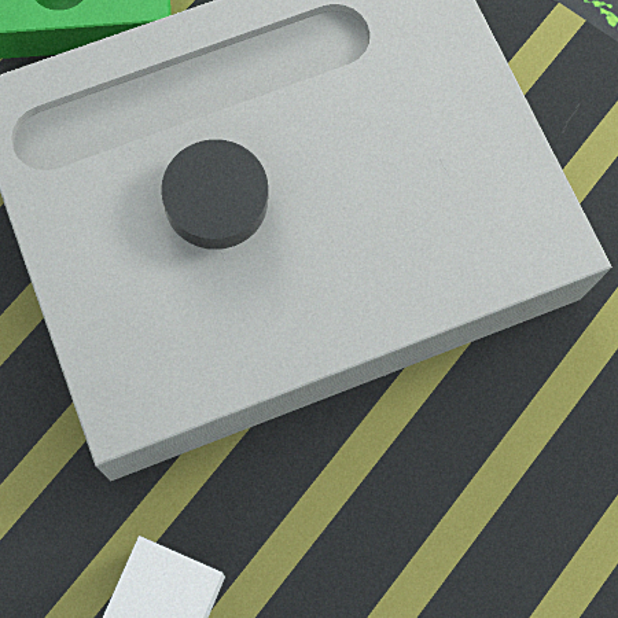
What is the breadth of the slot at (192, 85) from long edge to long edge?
Around 1 inch
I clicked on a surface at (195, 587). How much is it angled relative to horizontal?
Around 0°
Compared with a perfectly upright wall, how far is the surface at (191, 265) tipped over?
Around 90°
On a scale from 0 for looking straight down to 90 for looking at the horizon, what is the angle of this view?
Around 16°
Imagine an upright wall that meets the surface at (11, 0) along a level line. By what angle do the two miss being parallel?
Around 90°
